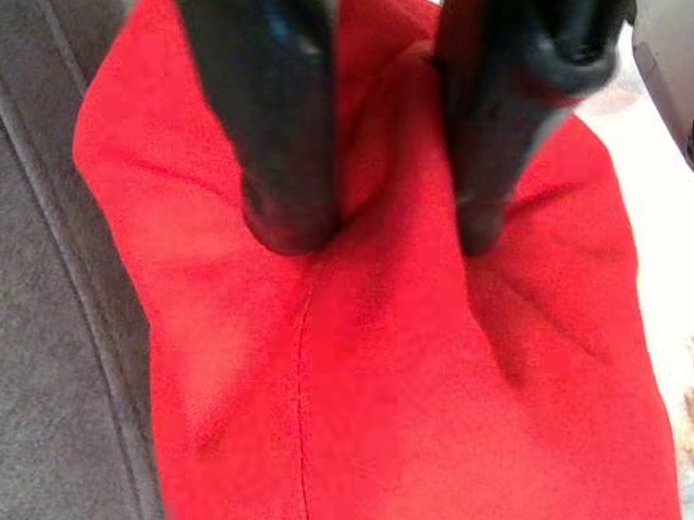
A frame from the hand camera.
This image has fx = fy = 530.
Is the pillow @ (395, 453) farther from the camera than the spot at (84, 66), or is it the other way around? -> the spot at (84, 66)
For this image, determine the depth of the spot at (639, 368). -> 11.3 centimeters
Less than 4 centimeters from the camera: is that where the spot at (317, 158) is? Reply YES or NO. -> NO
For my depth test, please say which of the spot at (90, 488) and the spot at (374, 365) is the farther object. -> the spot at (90, 488)
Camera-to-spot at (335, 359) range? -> 7.9 centimeters
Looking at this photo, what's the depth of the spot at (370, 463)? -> 7.4 centimeters
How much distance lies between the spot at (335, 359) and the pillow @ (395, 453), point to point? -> 1.6 centimeters
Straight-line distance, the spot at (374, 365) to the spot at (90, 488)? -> 13.2 centimeters
